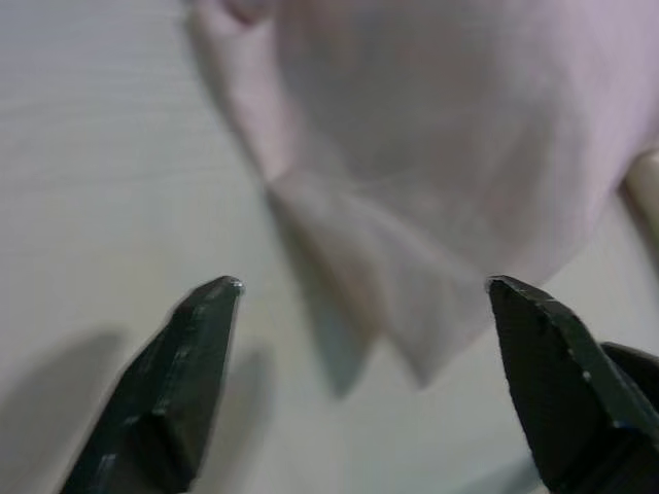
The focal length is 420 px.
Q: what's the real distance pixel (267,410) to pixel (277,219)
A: 8.4 centimetres.
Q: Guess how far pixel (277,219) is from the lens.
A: 19.7 centimetres.
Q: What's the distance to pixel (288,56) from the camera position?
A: 23.3 centimetres.
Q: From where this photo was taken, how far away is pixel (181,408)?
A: 7.0 centimetres.
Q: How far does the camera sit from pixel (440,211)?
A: 16.8 centimetres.
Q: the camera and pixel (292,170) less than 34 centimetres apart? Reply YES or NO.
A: YES.
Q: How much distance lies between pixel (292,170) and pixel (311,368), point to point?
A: 9.5 centimetres.
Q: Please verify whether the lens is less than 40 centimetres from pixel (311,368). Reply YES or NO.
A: YES.
